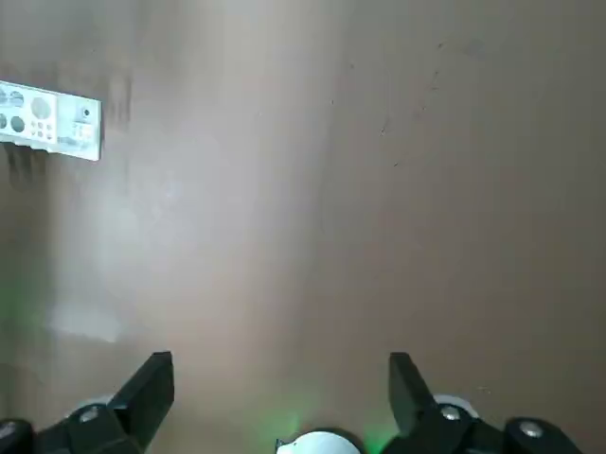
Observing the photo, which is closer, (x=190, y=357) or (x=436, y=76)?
(x=436, y=76)

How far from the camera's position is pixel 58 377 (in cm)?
75.2

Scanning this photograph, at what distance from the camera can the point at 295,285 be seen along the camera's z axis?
62.2cm

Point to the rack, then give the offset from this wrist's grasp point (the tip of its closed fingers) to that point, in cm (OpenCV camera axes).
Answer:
(52,120), offset (-37.2, -21.9, 39.4)

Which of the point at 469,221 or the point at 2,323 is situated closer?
the point at 469,221

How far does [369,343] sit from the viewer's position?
2.058ft

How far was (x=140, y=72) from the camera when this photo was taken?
1.891ft

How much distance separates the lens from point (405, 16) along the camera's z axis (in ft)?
1.65

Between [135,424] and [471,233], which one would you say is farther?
[471,233]

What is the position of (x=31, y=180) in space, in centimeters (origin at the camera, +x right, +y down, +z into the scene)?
(-48.8, -8.7, 65.1)

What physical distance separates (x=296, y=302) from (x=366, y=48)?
0.41 m

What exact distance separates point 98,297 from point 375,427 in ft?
1.87

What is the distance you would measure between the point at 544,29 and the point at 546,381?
53.1 centimetres

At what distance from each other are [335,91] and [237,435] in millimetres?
662

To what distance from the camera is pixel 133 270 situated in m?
0.66

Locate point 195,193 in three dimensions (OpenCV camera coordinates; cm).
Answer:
(-18.1, -5.9, 61.0)

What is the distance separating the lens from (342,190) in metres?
0.57

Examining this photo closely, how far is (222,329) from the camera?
26.20 inches
